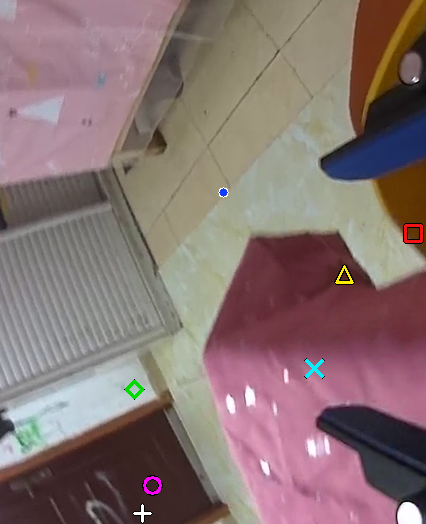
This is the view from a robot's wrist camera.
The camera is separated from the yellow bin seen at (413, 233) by 0.3m.
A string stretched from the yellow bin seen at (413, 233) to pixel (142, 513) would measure 2.5m.
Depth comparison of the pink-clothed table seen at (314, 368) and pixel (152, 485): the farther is pixel (152, 485).
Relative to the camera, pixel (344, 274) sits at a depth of 0.5m.
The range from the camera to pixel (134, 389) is 2.5m.
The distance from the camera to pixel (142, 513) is 2.2m.
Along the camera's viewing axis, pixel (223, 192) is 1.5m out.
